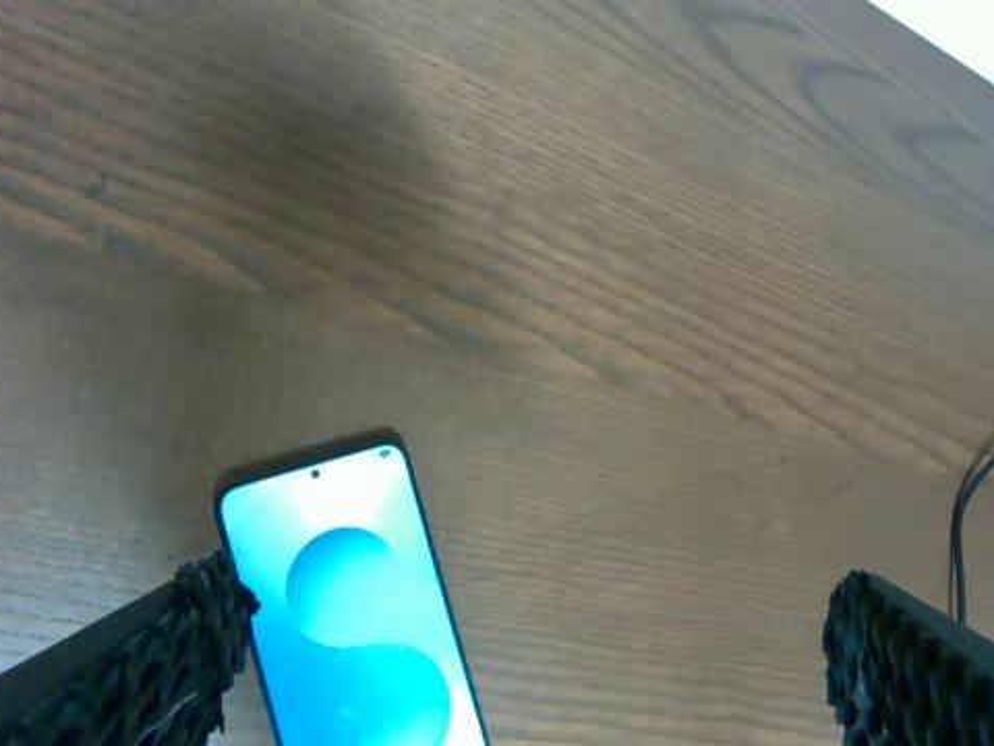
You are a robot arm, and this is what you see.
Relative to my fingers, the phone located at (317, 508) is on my left.
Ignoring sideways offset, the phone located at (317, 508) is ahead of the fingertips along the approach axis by 13.9 cm.
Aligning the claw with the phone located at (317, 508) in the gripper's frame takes 8.4 cm to the left and 8.9 cm down.
